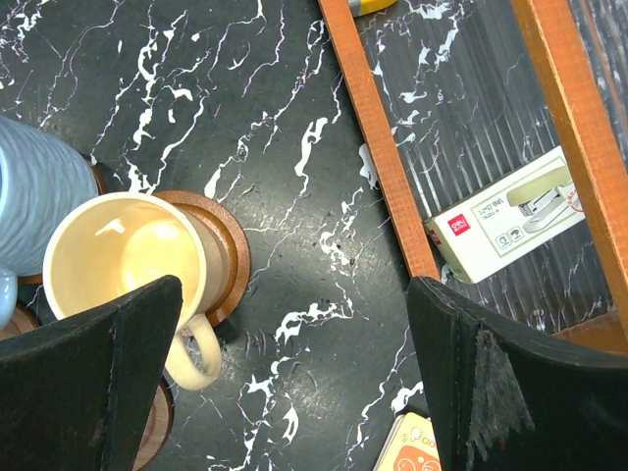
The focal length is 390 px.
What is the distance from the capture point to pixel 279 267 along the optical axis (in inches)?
11.96

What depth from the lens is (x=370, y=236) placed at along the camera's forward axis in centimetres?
31.1

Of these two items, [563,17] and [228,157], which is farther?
[228,157]

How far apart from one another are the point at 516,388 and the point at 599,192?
12.4 centimetres

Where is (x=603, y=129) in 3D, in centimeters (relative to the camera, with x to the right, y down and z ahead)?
(12.2, -4.6, 16.1)

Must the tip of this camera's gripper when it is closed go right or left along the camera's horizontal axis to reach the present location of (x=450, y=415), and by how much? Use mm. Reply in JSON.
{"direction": "right", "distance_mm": 46}

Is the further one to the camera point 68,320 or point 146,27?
point 146,27

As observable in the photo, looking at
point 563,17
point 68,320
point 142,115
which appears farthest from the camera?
point 142,115

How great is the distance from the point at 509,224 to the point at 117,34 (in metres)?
0.334

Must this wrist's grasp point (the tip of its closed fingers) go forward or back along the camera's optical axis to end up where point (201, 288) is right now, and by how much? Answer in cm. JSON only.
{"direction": "forward", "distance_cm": 4.6}

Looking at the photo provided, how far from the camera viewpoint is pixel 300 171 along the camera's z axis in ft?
1.016

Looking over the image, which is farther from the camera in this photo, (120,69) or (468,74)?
(468,74)

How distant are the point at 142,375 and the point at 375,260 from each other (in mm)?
223

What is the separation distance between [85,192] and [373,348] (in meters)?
0.240

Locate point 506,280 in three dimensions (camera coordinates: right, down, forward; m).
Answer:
(0.157, 0.034, 0.315)

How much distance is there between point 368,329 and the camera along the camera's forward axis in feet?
1.007

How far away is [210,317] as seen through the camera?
0.286 m

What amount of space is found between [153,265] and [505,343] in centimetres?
21.9

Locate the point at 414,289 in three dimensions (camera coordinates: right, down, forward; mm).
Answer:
(36, 19, 141)

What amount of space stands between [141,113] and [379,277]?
228 millimetres

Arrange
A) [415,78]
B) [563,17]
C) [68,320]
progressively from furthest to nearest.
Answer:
[415,78] → [563,17] → [68,320]

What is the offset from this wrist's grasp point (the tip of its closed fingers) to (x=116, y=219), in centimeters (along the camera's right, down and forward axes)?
(-10.4, -2.8, 6.7)

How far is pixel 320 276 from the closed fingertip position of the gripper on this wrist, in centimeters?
15.8

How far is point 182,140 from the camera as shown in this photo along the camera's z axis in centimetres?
30.3

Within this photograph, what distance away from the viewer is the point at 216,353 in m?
0.239

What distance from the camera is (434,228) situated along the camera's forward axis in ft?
0.931

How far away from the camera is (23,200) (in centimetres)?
20.7
